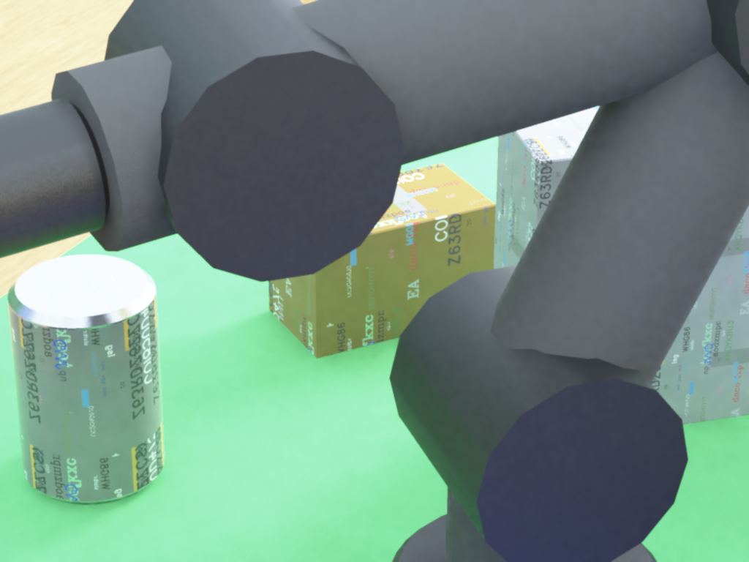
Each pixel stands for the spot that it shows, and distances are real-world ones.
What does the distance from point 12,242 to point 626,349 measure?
26.0 centimetres

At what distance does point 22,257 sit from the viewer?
10.600 ft

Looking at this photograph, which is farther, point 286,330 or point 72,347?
point 286,330

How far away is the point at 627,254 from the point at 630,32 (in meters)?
0.095

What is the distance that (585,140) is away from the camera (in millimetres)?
897

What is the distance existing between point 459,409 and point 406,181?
0.376m

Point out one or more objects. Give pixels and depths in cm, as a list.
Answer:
- box (391, 265): 121.2 cm

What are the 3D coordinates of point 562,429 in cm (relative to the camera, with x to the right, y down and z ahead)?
(7.7, 6.1, 87.5)

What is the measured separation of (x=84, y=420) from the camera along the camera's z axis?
3.467ft

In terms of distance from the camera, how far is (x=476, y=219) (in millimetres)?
1227

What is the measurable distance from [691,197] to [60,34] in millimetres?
3286

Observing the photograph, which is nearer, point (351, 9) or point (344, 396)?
point (351, 9)

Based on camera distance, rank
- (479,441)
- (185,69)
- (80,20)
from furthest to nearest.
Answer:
1. (80,20)
2. (479,441)
3. (185,69)

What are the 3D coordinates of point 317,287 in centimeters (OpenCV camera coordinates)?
(-3.2, 0.4, 119.4)

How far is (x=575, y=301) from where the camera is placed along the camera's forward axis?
2.895 feet

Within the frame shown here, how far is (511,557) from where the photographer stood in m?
0.897

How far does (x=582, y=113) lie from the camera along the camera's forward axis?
3.631ft

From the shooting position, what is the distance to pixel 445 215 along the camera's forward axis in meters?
1.216
